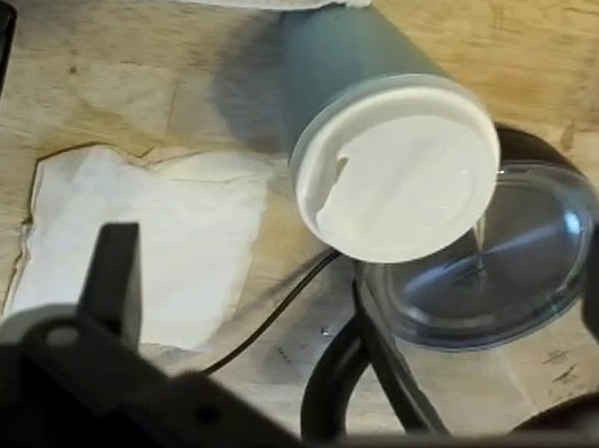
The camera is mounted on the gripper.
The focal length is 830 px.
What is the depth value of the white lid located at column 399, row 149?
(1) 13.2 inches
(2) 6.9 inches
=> (1)
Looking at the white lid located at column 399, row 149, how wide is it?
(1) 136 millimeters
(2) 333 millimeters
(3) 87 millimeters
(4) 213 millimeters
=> (3)
